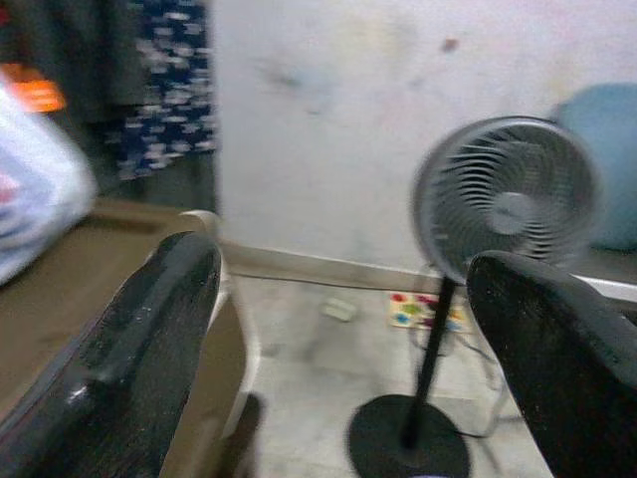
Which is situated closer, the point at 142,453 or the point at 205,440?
the point at 142,453

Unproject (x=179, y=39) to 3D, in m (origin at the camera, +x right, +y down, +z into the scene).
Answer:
(-0.347, -0.489, 0.976)

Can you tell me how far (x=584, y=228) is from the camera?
0.59 m

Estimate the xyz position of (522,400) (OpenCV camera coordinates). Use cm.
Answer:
(4.0, 3.2, 8.1)

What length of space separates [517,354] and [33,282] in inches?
14.57

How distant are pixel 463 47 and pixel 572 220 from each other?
0.76 meters

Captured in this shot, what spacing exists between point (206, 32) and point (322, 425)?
3.346 feet

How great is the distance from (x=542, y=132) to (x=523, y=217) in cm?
11.8

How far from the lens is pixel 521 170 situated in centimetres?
56.5

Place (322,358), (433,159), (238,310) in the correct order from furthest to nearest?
(322,358) > (433,159) > (238,310)

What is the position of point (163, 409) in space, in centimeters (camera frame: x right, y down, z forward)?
(-2.8, 3.0, 7.0)

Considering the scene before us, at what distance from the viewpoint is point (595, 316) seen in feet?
0.22

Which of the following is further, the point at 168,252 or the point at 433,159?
the point at 433,159

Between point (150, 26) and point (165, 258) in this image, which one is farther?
point (150, 26)

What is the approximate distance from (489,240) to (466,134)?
6.28 inches

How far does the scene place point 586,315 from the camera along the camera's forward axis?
66mm

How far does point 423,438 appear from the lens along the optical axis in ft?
3.05

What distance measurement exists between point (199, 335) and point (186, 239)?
0.02 m

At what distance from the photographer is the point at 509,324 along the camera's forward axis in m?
0.09

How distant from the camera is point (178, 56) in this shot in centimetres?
99.5

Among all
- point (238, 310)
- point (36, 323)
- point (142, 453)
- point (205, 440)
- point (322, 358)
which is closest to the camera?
point (142, 453)

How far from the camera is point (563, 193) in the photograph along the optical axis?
0.58 meters

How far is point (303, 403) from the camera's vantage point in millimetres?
1005
